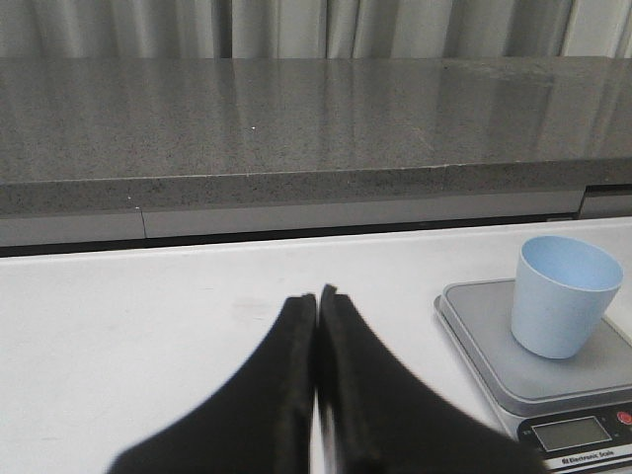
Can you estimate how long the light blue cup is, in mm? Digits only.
100
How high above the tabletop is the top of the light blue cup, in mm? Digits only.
120
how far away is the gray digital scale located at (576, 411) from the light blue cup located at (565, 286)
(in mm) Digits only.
101
